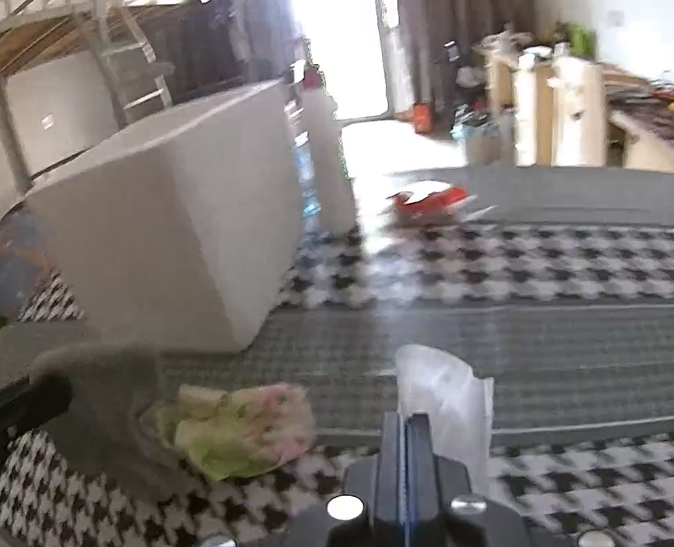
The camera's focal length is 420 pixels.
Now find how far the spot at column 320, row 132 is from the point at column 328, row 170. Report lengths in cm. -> 3.7
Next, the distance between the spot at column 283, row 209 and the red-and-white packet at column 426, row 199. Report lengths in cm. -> 13.8
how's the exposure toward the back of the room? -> The bright doorway or window back there is blown out to white.
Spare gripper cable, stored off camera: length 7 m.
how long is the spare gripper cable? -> The spare gripper cable is 7 m long.
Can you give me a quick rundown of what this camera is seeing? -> A dark gripper is over a table covered with a houndstooth-pattern cloth, with a big box-like block, a tall bottle and a few small soft or wrapped items on it. Behind the table is a room with a ladder, curtains and some cluttered desks.
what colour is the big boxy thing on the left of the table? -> It's white, looking greyish on the shaded sides.
